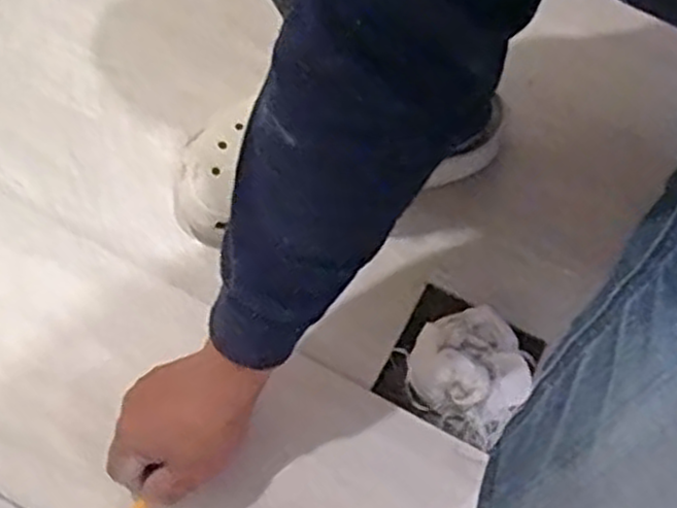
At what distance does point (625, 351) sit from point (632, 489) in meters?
0.057

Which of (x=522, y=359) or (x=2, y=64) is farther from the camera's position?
(x=2, y=64)

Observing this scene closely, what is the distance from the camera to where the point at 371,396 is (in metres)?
0.620

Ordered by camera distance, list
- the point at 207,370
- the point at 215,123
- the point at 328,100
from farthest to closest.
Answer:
the point at 215,123
the point at 207,370
the point at 328,100

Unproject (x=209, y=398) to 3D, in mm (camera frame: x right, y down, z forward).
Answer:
(-81, 91, 504)

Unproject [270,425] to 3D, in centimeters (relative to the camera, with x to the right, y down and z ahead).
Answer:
(-5.2, 13.1, 61.3)

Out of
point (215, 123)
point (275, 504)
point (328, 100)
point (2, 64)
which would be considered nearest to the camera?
point (328, 100)

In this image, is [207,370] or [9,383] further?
[9,383]

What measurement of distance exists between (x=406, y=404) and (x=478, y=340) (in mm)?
74

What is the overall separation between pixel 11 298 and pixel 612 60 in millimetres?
519

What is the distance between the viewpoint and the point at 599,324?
33.9 cm

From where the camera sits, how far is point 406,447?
0.605 metres

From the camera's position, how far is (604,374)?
31.9 cm

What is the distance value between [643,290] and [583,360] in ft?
0.125

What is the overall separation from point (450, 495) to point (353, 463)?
75mm

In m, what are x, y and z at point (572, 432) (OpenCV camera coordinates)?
(0.090, 0.068, 0.312)

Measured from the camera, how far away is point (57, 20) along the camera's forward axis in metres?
0.742

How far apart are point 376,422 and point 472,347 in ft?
0.302

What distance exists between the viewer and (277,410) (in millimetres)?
618

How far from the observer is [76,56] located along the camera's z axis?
72.5 cm

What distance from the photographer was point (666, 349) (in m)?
0.311

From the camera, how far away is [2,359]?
60.6cm
